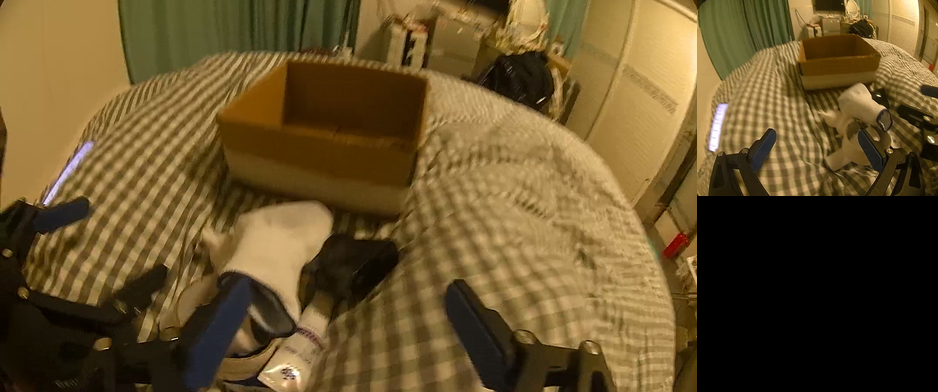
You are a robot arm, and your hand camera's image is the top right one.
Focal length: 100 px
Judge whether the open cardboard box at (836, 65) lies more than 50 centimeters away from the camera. No.
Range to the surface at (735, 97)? ~15.8 centimeters.
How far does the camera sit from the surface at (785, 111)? ~20.6 centimeters.
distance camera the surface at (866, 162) ~11.4 centimeters.
